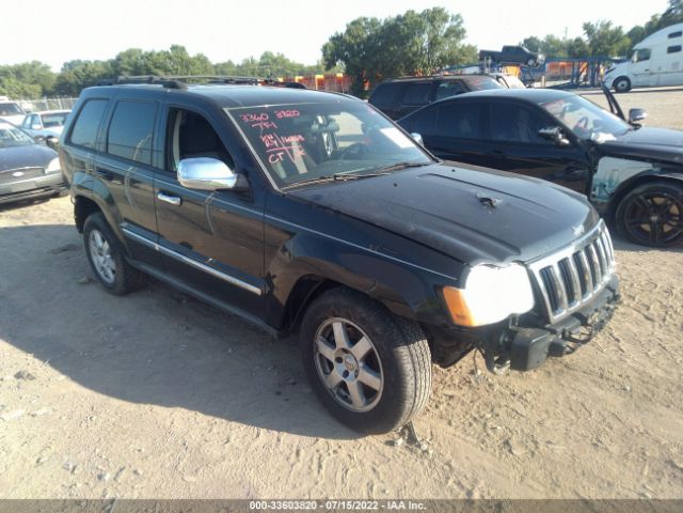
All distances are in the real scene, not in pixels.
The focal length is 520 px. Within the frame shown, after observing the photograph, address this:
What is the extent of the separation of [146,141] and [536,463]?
11.5 feet

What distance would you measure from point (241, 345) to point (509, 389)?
6.46 ft

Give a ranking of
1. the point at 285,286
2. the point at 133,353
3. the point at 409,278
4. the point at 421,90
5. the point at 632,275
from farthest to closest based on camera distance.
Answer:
1. the point at 421,90
2. the point at 632,275
3. the point at 133,353
4. the point at 285,286
5. the point at 409,278

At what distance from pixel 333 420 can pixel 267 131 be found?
1884 mm

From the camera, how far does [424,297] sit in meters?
2.43

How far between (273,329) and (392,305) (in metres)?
0.99

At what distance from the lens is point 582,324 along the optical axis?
8.79 ft

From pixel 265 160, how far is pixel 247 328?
5.16ft

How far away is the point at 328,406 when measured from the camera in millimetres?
3088

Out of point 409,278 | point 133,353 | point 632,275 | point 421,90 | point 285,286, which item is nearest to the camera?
point 409,278

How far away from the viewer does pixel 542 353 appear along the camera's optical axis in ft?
8.29

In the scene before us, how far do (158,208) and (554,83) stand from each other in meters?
46.6

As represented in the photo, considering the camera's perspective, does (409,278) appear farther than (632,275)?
No

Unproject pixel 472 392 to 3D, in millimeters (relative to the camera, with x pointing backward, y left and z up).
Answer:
(-3271, -827, -861)

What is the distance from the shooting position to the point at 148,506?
2521 millimetres

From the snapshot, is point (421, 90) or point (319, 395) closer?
point (319, 395)

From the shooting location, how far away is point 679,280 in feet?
15.3

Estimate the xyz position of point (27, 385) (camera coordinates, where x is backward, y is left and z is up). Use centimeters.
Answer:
(-358, 217, -89)

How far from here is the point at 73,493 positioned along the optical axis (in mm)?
2619

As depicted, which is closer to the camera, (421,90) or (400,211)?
(400,211)

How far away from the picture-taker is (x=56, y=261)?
19.7 ft

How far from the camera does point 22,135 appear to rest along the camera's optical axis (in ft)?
33.3

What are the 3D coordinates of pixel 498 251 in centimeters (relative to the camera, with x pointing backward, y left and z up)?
(-252, -77, 2)
